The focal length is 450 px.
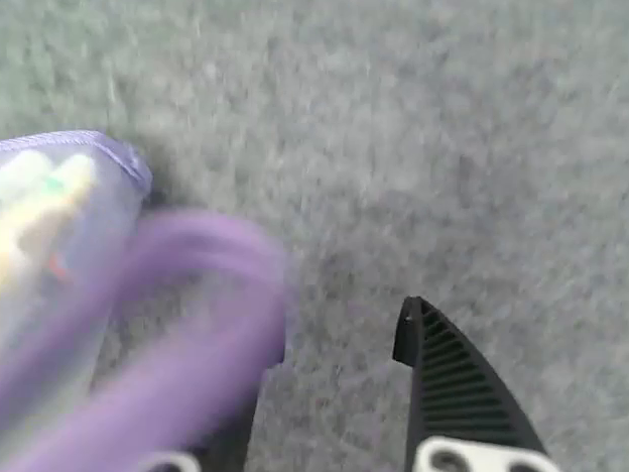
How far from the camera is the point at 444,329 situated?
4.58 inches

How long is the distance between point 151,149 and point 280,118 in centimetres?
5.2

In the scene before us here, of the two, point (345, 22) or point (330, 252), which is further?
point (345, 22)

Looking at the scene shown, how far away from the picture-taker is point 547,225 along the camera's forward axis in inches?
7.50

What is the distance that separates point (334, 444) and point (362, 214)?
3.39 inches

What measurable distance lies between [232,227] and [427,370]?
9.9 centimetres

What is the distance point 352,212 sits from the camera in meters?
0.183

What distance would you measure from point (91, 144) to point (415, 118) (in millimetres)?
126

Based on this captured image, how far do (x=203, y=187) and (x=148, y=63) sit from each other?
0.188 ft

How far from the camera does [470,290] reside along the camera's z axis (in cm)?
18.0

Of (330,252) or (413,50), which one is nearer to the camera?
(330,252)

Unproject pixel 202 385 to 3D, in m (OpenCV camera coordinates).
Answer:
(-0.023, 0.031, 0.094)

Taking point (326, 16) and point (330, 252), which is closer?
point (330, 252)

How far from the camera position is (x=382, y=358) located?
17.0cm

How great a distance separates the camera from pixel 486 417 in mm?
84

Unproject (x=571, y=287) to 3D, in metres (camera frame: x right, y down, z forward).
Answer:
(0.105, 0.021, 0.185)

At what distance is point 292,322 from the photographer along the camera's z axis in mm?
170

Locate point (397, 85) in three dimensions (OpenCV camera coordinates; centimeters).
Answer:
(3.6, -6.6, 19.8)

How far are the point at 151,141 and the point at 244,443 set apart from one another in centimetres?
12.9

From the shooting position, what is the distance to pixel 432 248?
0.183 metres

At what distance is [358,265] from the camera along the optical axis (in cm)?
17.8
